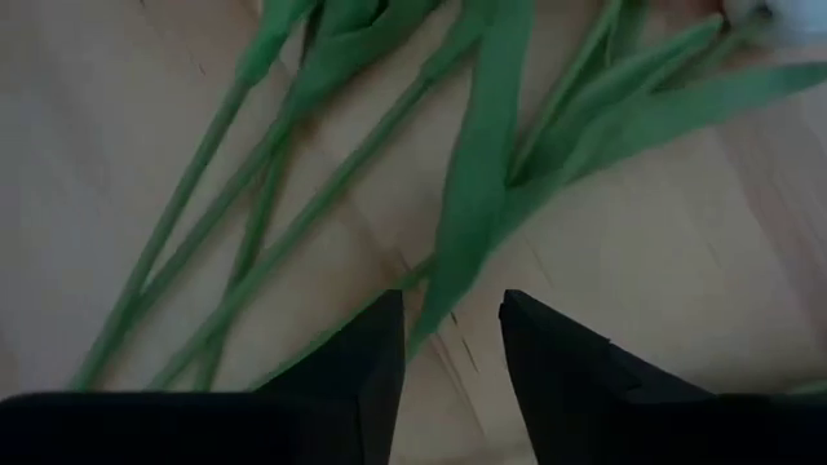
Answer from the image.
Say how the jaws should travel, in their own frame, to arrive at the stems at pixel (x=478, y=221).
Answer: 1 centimeter right, 2 centimeters up and 2 centimeters forward
